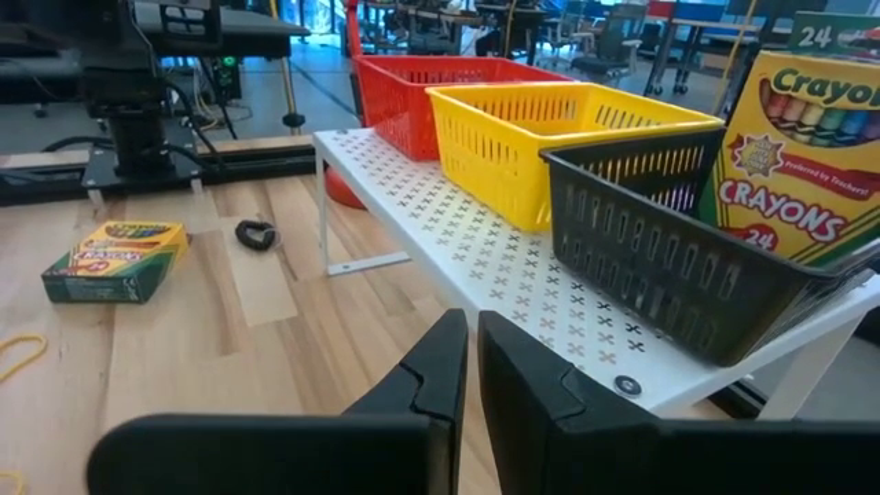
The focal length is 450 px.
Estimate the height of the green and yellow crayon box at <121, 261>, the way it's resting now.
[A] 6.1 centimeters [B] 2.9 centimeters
[B]
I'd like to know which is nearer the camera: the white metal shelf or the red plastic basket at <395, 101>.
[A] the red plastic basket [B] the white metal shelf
[B]
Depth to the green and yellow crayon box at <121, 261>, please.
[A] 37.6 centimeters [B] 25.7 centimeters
[A]
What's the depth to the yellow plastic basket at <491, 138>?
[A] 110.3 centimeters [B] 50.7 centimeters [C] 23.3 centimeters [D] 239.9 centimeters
[C]
